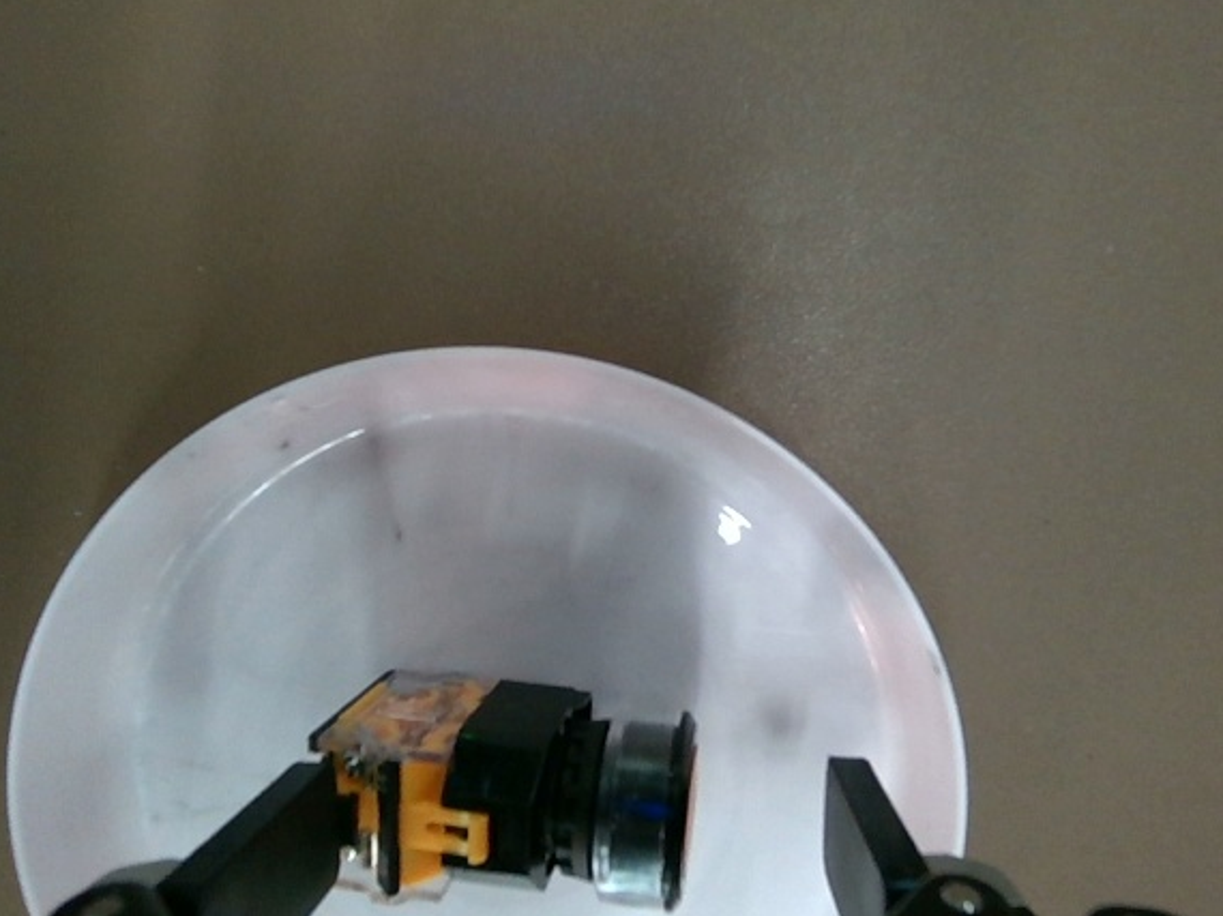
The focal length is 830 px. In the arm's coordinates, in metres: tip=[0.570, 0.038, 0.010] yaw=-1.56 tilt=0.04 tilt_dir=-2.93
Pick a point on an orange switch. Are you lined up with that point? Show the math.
Orange switch: pixel (511, 788)
Spot straight below the gripper: (589, 778)
Gap right in the picture: about -0.013 m
Gap up in the picture: about 0.008 m
Picture right, in the arm's axes = (cos(yaw), sin(yaw)) = (cos(-1.56), sin(-1.56)) = (0.011, -1.000)
Picture up, in the arm's axes = (-sin(yaw), cos(yaw)) = (1.000, 0.011)
Move = gap right * picture right + gap up * picture up = -0.013 * (0.011, -1.000) + 0.008 * (1.000, 0.011) = (0.008, 0.013) m
New position = tip + move = (0.570, 0.038) + (0.008, 0.013) = (0.578, 0.051) m
Distance to move = sqrt(0.008^2 + 0.013^2) = 0.015 m
Lined up (within 0.02 m)? 0.015 < 0.02, so yes
